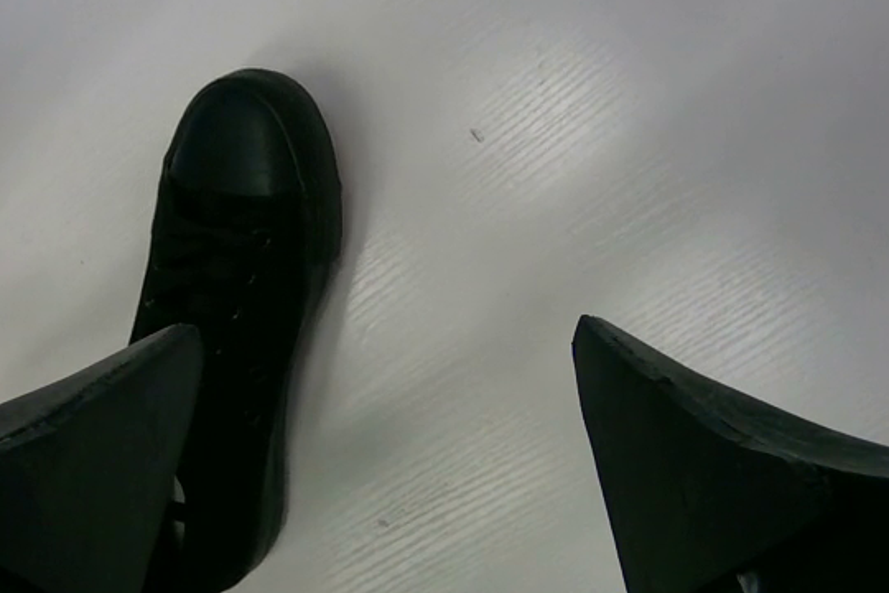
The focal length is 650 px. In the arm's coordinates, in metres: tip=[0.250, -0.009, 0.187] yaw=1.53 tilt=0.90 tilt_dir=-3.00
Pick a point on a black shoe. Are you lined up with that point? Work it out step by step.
Black shoe: at (249, 206)
Spot straight below the gripper: (472, 295)
Error right in the picture ~ -0.093 m
Error up in the picture ~ 0.041 m
Picture right, in the arm's axes = (cos(yaw), sin(yaw)) = (cos(1.53), sin(1.53)) = (0.041, 0.999)
Picture up, in the arm's axes = (-sin(yaw), cos(yaw)) = (-0.999, 0.041)
Move = error right * picture right + error up * picture up = -0.093 * (0.041, 0.999) + 0.041 * (-0.999, 0.041) = (-0.045, -0.091) m
New position = tip + move = (0.250, -0.009) + (-0.045, -0.091) = (0.205, -0.100) m
Length of the move = sqrt((-0.045)**2 + (-0.091)**2) = 0.102 m
Lined up (within 0.02 m)? 0.102 >= 0.02, so no
